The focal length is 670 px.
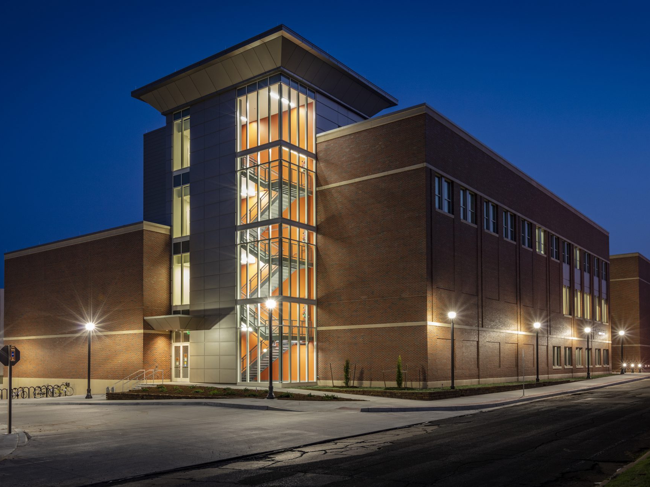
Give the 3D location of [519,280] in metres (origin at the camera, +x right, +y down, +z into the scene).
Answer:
(14.65, 2.79, 50.27)

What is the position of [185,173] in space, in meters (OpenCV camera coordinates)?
(-9.80, -4.97, 47.37)

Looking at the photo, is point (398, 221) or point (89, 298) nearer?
point (398, 221)

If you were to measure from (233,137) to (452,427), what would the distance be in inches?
1114

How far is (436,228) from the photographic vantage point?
38.3 m

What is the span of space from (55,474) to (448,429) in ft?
37.2

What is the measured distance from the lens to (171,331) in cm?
4570

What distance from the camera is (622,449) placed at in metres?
15.5

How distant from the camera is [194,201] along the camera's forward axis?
46.1 m

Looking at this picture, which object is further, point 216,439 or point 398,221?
point 398,221

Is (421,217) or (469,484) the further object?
(421,217)

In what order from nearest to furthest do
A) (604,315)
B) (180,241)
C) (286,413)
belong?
(286,413) < (180,241) < (604,315)

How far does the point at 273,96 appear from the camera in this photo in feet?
139

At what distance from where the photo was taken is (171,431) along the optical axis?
19.6 meters

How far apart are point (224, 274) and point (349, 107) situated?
1463 centimetres

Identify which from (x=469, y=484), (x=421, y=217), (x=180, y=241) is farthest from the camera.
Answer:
(x=180, y=241)

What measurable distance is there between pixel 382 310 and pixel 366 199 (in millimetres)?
6685

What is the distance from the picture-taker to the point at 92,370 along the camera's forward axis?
4724cm

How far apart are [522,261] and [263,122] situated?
904 inches

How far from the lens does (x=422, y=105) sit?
3731 centimetres

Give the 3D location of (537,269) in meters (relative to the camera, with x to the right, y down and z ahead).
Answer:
(17.34, 2.15, 54.29)

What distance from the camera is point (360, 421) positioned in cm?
2203

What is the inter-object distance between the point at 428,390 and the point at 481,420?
10759 millimetres
